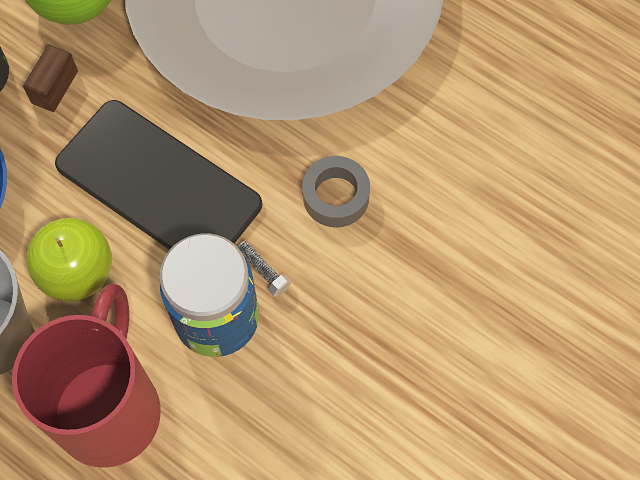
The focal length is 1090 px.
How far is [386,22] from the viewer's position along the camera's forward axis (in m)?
0.883

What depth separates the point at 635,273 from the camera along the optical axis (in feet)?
2.658

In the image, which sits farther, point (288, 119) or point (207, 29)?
point (207, 29)

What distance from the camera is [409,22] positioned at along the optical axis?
2.866 ft

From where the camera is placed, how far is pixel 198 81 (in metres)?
0.852

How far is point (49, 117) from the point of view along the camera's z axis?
862mm

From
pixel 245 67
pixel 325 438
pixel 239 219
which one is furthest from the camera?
pixel 245 67

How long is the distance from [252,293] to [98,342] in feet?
0.354

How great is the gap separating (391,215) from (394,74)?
0.111 meters

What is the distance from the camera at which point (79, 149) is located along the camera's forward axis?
0.842 metres

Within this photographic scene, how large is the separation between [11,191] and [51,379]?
0.172 metres

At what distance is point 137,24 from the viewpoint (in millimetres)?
865

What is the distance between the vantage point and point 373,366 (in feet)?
2.575

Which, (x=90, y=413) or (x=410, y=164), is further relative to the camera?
(x=410, y=164)

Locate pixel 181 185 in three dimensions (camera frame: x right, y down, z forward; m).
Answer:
(-0.105, -0.041, 0.830)

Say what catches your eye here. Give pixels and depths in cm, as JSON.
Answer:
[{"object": "phone", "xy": [155, 178], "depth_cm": 83.2}, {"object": "jar", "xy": [209, 294], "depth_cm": 70.5}]

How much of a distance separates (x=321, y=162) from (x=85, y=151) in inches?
7.19

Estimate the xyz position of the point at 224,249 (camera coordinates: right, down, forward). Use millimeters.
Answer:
(-63, 6, 716)
